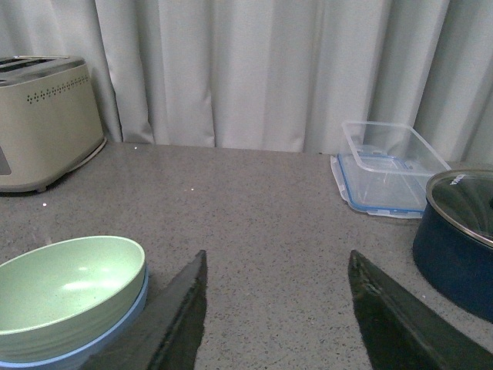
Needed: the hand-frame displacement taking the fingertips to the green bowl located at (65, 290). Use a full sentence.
The move that takes the tool tip to the green bowl, in its own frame, is 7.6in left, 7.0in down and 5.5in forward.
